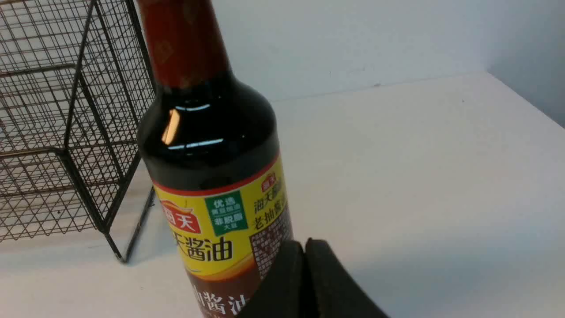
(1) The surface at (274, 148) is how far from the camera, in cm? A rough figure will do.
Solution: 17
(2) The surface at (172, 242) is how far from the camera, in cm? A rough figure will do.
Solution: 37
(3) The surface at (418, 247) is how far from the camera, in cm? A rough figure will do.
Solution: 34
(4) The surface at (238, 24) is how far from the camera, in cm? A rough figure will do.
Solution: 52
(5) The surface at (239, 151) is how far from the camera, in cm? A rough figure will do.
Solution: 15
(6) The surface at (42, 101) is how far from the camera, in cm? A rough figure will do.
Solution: 56
